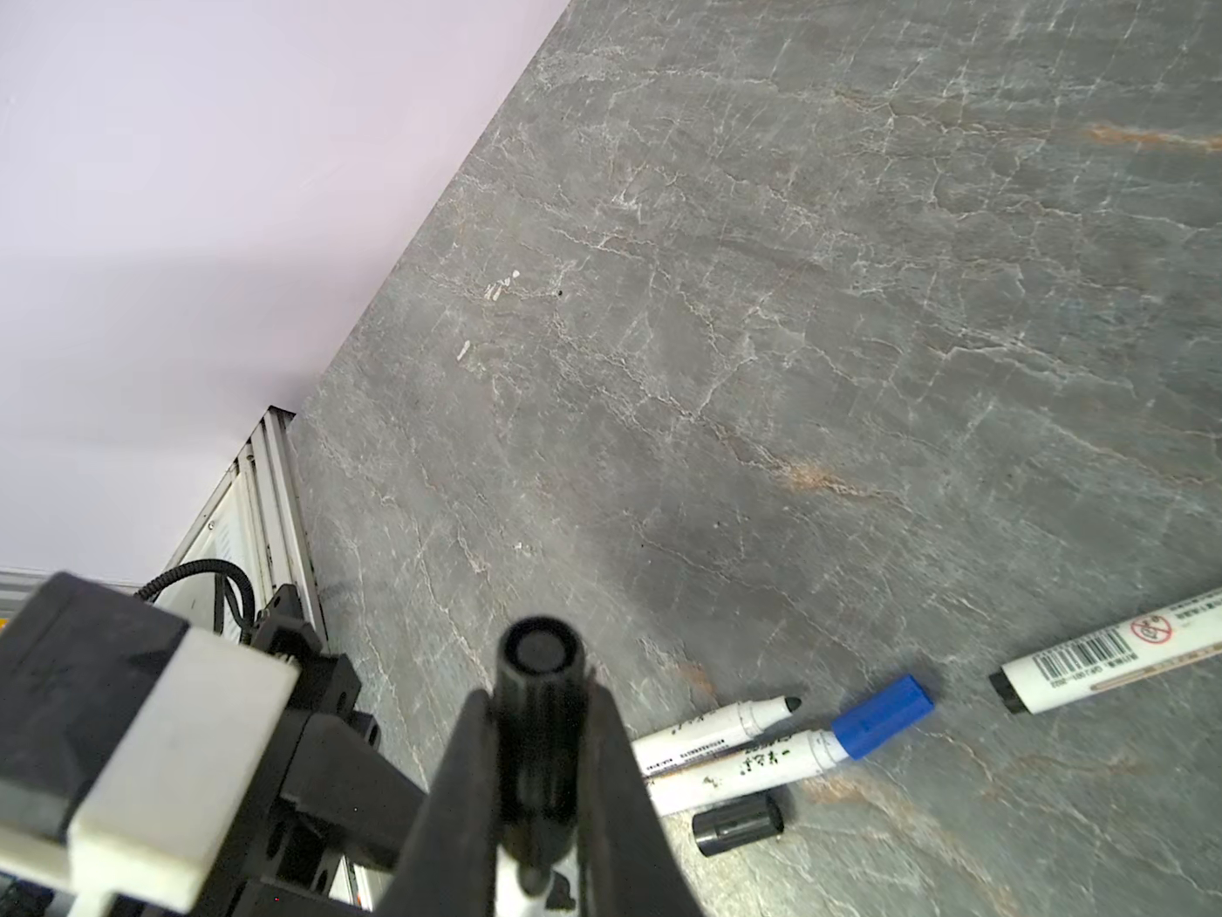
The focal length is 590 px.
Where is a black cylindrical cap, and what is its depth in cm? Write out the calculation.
Location: (747, 818)
Opposite edges: (694, 837), (779, 810)
Span in the image = √((779 − 694)² + (837 − 810)²) = 89 px
Physical span ≈ 3.6 cm
Distance from the camera = focal length × physical span ÷ span in the image = 590 × 3.6 ÷ 89 = 23.9 cm
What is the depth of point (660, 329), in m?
0.341
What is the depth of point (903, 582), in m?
0.228
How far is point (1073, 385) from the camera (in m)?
0.212
